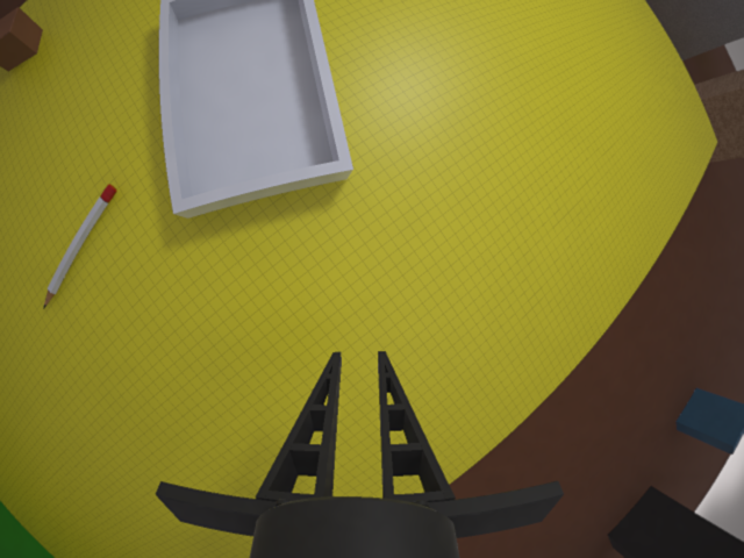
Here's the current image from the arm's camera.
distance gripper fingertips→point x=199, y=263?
5.6 inches
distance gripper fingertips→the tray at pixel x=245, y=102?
7.8 inches
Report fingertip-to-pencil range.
9.0 inches
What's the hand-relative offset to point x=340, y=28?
left 0.7 inches, up 7.4 inches, forward 6.7 inches
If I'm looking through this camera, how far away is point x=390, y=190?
9.7 inches
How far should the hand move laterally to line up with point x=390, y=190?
right 0.8 inches
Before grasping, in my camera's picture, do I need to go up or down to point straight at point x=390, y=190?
up
